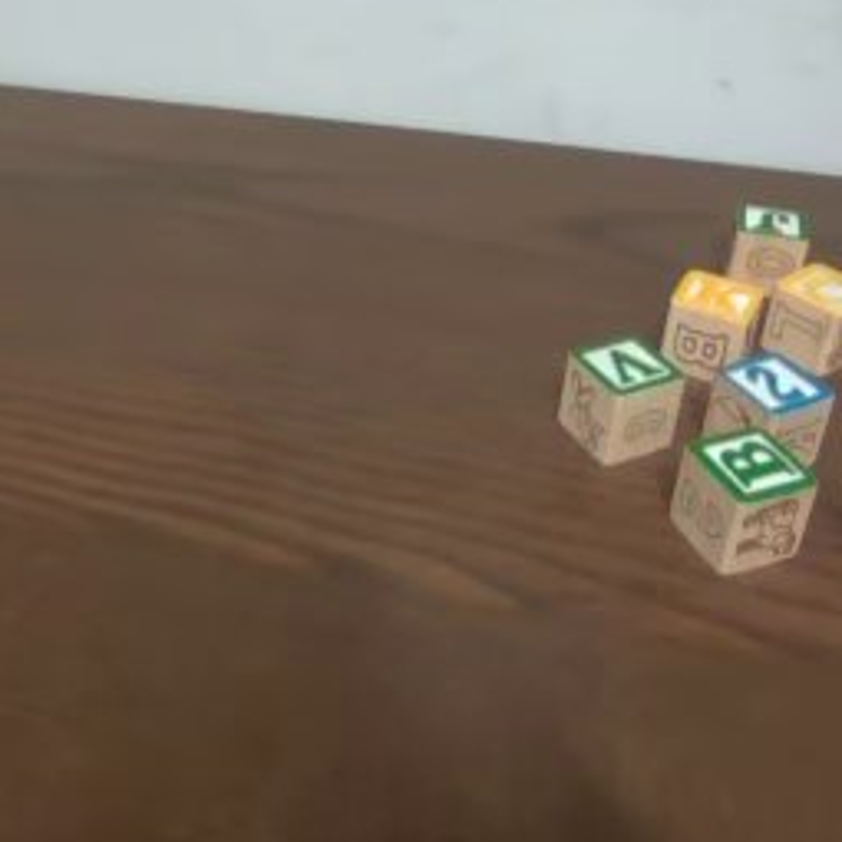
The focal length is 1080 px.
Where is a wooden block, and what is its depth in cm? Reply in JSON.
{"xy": [622, 391], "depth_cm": 35.9}
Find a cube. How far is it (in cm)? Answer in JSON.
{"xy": [747, 487], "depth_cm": 32.0}
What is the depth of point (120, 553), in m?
0.334
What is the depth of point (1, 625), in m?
0.307
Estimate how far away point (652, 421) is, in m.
0.370
